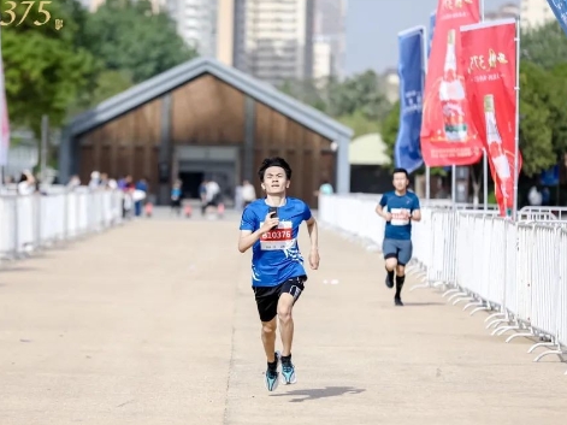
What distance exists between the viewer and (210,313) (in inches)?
758

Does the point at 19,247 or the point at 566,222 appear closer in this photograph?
the point at 566,222

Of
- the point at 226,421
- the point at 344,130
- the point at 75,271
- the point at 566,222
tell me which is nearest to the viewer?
the point at 226,421

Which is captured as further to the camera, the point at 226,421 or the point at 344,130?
the point at 344,130

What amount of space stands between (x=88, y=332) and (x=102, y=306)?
3538 millimetres

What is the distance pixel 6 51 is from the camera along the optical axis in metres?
67.9

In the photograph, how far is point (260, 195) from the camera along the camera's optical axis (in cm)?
7994

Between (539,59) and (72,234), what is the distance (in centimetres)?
1723

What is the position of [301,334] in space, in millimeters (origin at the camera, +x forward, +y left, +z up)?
(16794, -175, -1176)

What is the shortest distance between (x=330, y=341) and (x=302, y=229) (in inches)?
1367

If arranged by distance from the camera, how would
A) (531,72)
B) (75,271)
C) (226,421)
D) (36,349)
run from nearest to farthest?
(226,421) → (36,349) → (75,271) → (531,72)

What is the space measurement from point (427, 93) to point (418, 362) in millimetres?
11440

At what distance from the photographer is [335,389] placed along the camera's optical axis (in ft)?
40.4

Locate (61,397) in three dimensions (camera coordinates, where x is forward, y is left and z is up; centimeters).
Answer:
(1162, 148, -124)

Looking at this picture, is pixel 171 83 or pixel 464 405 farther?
pixel 171 83

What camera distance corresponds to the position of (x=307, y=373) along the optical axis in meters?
13.3

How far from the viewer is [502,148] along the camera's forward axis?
19883 mm

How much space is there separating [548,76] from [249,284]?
3173 centimetres

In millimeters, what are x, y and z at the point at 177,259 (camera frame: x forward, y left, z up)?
(32044, 1956, -867)

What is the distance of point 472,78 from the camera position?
2034 cm

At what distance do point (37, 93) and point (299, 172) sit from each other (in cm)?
1282

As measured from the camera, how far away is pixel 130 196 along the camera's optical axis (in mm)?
62118

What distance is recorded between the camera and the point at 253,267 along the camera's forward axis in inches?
478
